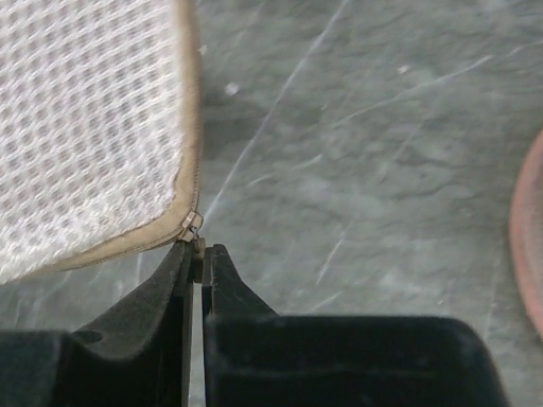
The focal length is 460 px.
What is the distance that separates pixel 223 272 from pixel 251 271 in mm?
168

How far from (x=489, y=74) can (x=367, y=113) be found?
6.8 centimetres

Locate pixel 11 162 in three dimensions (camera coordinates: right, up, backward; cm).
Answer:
(-8.3, 1.3, -13.8)

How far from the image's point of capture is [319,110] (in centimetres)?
27.2

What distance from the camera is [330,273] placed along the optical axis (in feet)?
0.91

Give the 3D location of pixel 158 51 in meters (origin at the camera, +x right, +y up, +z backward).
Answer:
(-0.037, 0.050, -0.146)

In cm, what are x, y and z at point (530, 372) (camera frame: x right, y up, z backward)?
(14.3, -9.4, -27.2)

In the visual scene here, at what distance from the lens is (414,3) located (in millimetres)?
266

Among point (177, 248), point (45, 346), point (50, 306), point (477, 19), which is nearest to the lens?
point (45, 346)

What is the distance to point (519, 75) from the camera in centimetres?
26.4

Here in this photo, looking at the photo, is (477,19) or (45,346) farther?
(477,19)

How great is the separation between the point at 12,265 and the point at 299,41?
0.20m

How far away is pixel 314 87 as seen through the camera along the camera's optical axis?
0.27m

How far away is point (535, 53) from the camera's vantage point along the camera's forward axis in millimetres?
263

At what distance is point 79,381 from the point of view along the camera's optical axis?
3.4 cm

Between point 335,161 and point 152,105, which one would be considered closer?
point 152,105

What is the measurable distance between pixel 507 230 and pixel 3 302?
31.5cm

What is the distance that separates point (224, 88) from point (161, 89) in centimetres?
13.4

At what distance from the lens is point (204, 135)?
0.909 feet

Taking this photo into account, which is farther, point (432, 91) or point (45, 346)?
point (432, 91)

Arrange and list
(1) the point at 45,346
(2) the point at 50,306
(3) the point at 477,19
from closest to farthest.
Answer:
(1) the point at 45,346 → (3) the point at 477,19 → (2) the point at 50,306

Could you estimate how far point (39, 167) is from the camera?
0.14 m

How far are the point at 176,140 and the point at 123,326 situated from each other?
78mm
